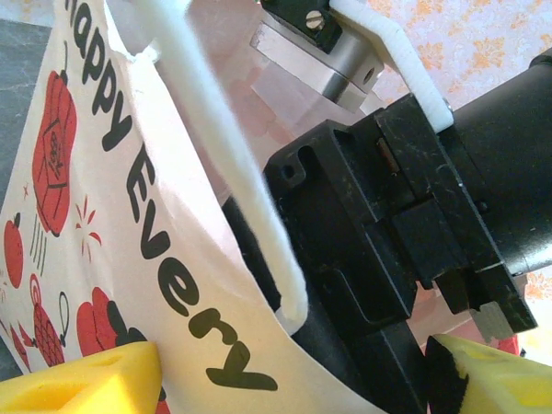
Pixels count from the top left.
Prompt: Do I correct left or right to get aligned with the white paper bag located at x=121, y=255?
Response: left

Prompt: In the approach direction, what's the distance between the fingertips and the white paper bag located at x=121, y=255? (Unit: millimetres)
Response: 20 millimetres

